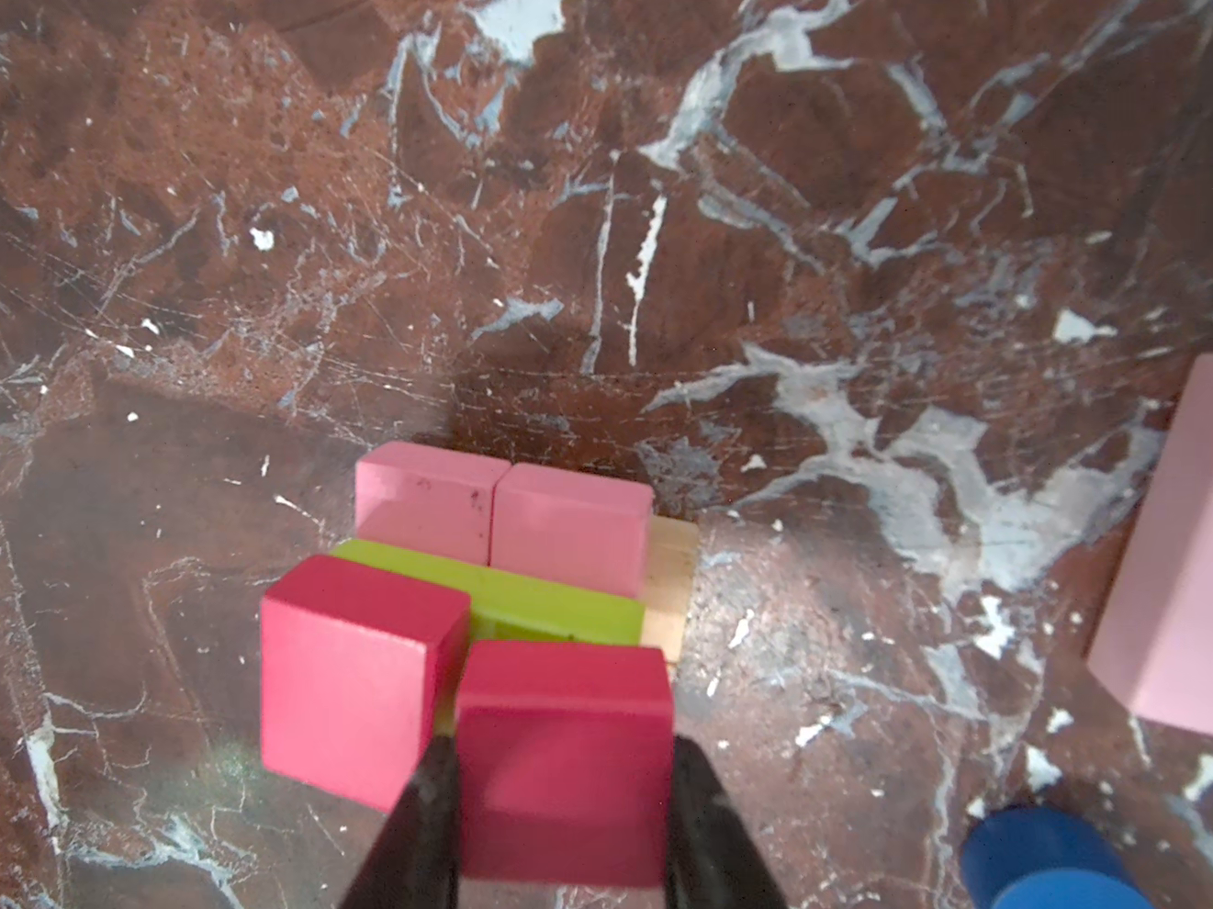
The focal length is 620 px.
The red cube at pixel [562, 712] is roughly 29 mm across.
